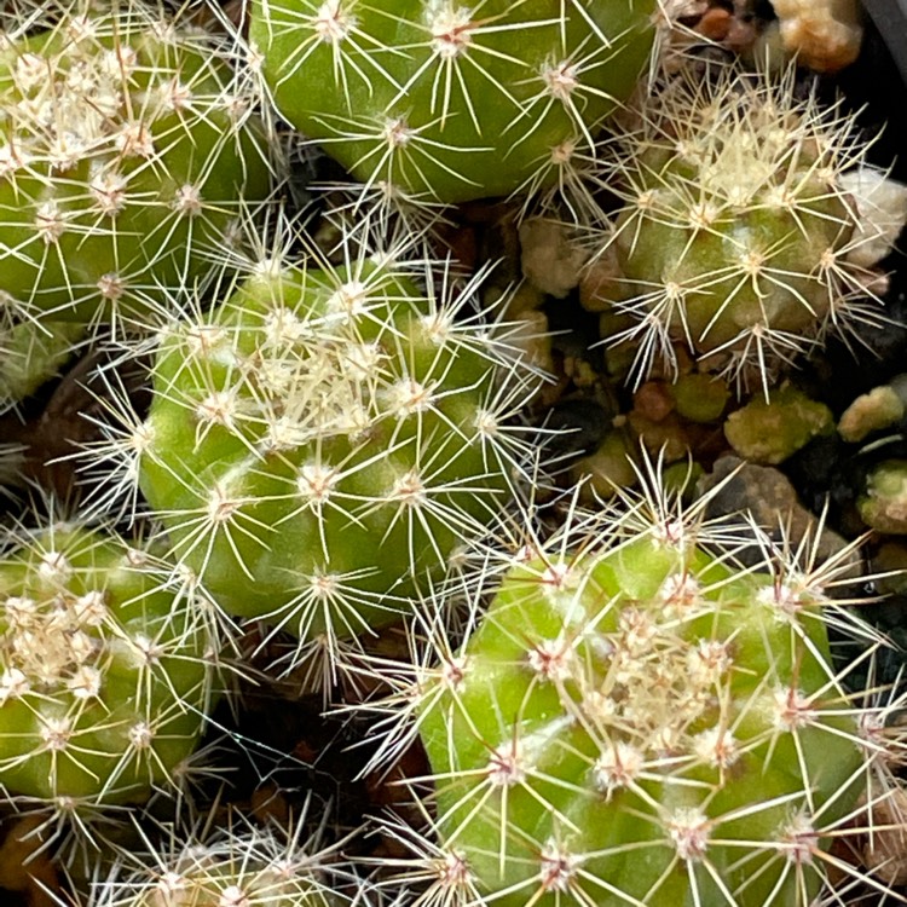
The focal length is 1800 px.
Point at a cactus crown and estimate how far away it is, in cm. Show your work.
Position in the image: (328, 435)
Endpoints: (168, 537), (502, 323)
Size in pixels = √((502 - 168)² + (537 - 323)²) = 397 px
True size ≈ 2.0 cm
Distance from the camera = focal length × true size / size in pixels = 1800 × 2.0 / 397 = 9.1 cm
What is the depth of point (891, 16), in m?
0.10
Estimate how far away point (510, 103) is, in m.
0.09
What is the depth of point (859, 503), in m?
0.10
